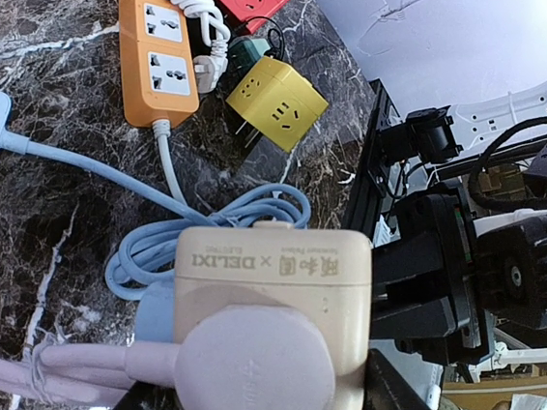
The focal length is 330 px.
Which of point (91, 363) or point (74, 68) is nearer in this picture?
point (91, 363)

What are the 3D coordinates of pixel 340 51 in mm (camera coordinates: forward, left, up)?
(557, -125, 280)

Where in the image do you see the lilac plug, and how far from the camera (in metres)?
(253, 373), 0.065 metres

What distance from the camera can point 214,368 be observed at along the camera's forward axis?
65 mm

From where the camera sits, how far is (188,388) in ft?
0.212

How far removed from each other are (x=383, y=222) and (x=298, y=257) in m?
0.465

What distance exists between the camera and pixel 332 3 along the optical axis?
0.598 metres

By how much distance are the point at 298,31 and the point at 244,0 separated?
206 mm

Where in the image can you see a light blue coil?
(148, 246)

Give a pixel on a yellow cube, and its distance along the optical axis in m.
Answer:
(272, 102), 0.262 m

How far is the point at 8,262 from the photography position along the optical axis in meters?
0.144

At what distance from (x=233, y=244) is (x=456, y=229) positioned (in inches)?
4.77

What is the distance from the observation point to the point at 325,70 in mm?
487

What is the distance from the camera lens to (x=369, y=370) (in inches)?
3.31

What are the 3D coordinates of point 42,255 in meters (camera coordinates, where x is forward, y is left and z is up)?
(0.161, 0.136, -0.031)

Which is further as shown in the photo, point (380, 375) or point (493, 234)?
point (493, 234)

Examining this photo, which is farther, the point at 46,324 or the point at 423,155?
the point at 423,155

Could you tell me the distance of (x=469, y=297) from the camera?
0.466 ft

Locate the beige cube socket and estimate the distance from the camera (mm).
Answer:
(272, 282), 81 mm

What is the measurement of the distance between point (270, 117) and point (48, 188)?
0.583 ft

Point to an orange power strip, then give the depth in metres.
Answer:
(157, 54), 0.215 metres

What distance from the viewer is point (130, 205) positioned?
21.4 cm
